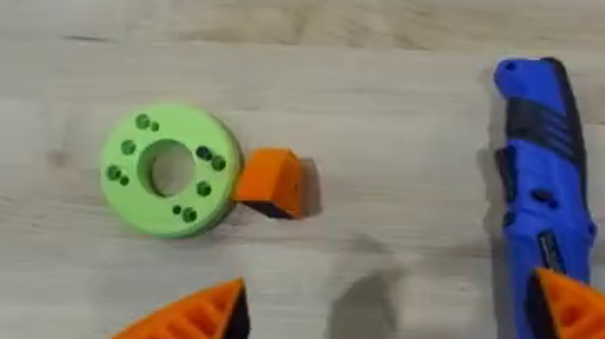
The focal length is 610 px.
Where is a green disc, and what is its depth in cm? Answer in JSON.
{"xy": [177, 216], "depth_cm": 39.4}
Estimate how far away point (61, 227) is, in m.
0.42
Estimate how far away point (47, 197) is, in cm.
42.0
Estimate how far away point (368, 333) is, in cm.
40.4
